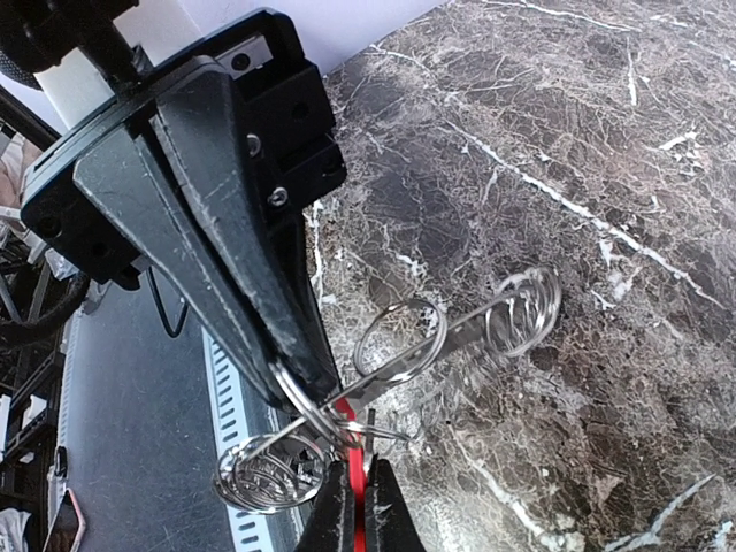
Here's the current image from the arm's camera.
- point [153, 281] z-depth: 0.478 m
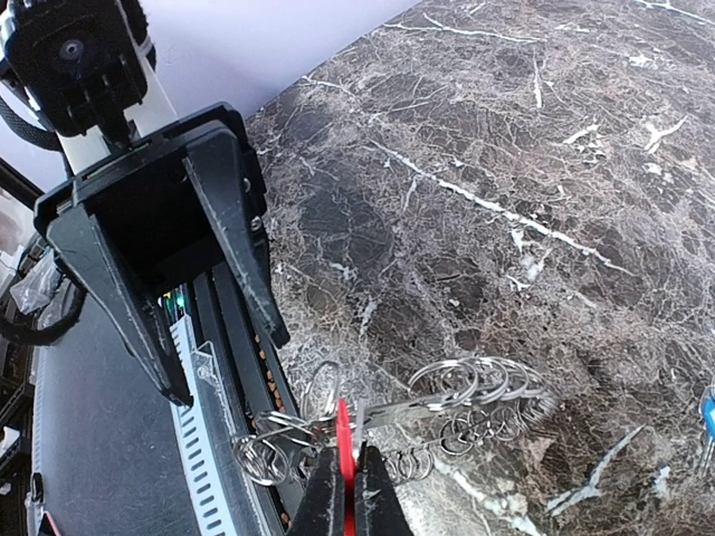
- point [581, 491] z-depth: 0.158 m
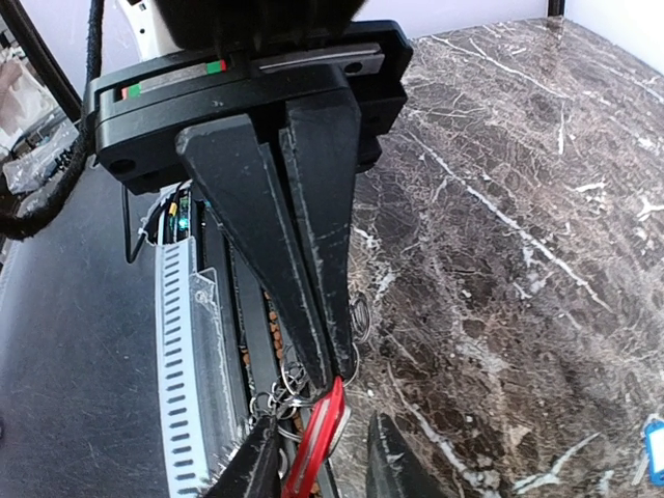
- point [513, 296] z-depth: 0.246 m
